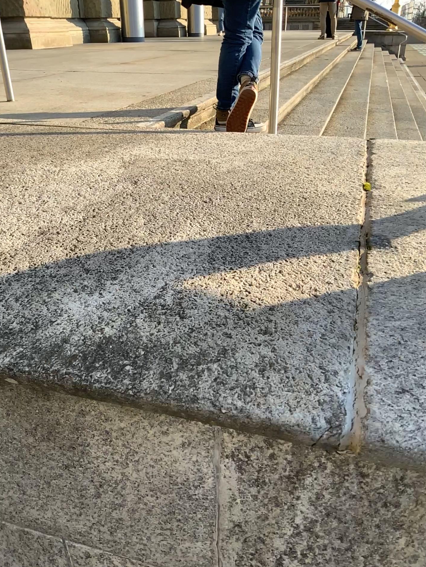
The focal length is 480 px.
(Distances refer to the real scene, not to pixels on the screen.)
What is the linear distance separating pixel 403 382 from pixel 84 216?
0.70 m

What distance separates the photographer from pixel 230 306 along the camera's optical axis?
685mm

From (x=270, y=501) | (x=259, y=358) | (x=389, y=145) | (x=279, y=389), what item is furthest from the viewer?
(x=389, y=145)

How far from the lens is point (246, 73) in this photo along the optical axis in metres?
2.42

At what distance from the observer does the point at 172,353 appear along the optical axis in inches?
23.7

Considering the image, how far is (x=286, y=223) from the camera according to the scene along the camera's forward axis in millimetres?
938

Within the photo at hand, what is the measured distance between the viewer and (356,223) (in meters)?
0.93

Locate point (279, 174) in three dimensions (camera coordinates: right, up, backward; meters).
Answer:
(0.17, 0.28, -1.22)

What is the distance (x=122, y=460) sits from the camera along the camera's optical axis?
2.65 ft

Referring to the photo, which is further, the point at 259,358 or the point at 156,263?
the point at 156,263

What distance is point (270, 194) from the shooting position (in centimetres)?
108

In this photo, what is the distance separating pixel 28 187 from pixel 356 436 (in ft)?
3.22

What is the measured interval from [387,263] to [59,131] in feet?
4.68

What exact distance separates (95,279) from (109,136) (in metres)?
1.08

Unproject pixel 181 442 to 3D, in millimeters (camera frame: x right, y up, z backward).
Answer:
(-49, -247, -742)

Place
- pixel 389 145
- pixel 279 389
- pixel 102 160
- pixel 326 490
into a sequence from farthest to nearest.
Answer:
1. pixel 389 145
2. pixel 102 160
3. pixel 326 490
4. pixel 279 389

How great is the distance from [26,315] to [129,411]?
8.4 inches

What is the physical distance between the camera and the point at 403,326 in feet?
2.08

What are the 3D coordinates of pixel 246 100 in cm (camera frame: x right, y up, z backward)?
(17, 93, -241)

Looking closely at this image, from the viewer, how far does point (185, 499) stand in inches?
31.9

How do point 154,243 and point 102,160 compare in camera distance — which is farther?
point 102,160

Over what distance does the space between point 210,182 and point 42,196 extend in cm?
40

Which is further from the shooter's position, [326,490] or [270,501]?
[270,501]
